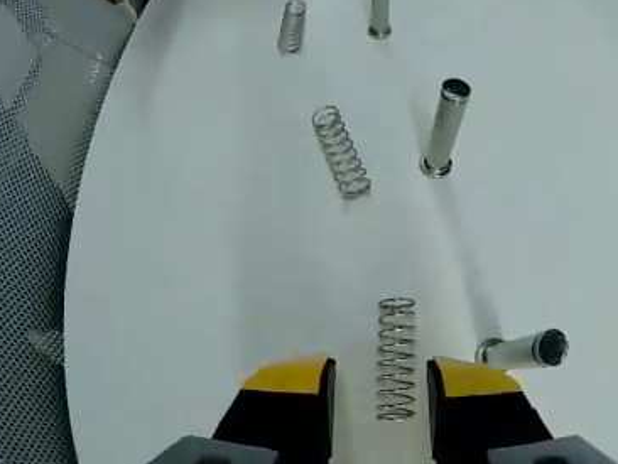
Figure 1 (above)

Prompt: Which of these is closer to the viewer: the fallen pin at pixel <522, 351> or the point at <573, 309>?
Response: fallen pin at pixel <522, 351>

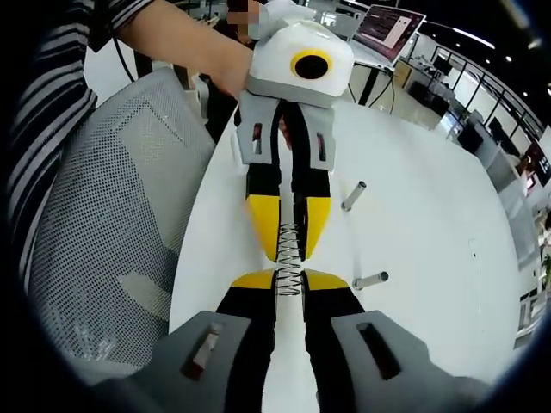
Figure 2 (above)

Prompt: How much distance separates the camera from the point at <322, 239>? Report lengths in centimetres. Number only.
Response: 23.7

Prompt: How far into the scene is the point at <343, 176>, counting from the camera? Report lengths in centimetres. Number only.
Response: 31.4

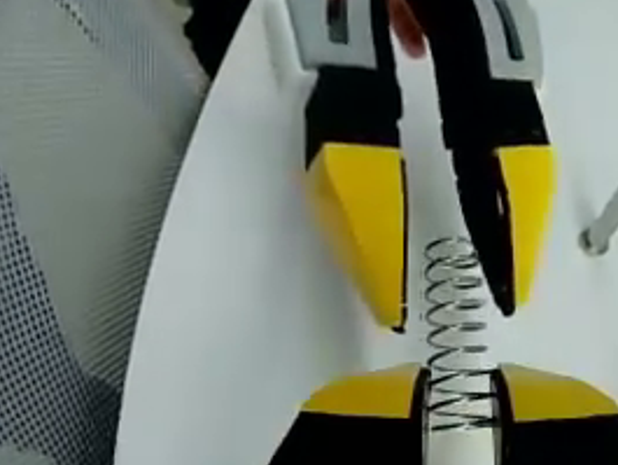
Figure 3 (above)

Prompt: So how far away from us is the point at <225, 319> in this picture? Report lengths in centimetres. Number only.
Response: 22.0

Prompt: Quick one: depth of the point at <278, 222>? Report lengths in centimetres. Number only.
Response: 24.8

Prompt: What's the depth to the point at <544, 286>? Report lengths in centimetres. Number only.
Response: 22.1

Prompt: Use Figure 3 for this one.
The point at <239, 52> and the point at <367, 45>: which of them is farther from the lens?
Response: point at <239, 52>

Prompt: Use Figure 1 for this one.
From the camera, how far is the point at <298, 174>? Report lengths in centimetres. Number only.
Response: 18.5

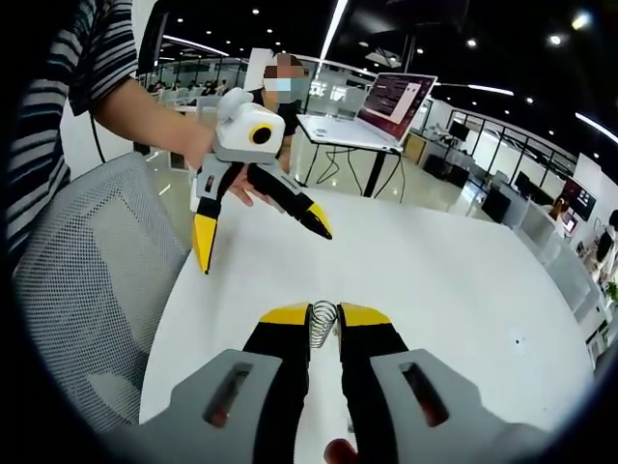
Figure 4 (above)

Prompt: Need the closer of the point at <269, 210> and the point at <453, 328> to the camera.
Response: point at <453, 328>

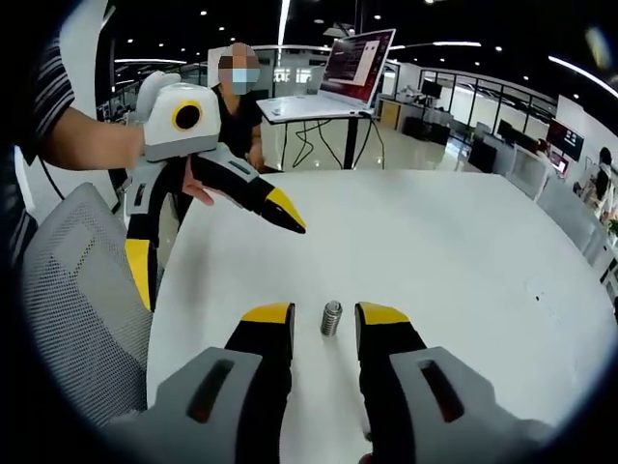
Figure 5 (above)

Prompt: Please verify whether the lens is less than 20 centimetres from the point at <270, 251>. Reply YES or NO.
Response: NO.

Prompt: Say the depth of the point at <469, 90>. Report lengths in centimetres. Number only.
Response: 327.9

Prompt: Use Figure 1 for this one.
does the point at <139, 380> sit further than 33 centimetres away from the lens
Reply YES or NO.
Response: NO.

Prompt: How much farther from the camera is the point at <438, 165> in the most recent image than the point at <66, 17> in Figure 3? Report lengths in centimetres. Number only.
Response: 252.1

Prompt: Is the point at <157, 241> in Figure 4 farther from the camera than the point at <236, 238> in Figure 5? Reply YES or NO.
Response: NO.

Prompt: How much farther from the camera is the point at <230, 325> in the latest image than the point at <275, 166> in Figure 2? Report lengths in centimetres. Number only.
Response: 6.3

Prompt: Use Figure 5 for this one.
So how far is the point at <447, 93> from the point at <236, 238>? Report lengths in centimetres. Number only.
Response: 605.3

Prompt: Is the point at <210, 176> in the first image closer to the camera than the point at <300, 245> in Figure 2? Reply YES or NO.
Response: NO.

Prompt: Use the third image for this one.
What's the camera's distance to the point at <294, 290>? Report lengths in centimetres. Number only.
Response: 22.7

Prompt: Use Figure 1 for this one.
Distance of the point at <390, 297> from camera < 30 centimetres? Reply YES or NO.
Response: YES.

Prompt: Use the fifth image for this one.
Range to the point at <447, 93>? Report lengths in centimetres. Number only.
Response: 379.5

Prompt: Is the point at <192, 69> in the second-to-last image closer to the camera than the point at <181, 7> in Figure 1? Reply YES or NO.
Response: NO.

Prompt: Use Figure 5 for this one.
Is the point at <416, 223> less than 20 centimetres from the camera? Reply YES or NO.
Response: NO.

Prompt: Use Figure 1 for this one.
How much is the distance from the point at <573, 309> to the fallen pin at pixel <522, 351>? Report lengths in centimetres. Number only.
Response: 6.5

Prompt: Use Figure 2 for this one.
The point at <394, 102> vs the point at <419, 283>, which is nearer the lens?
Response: point at <419, 283>

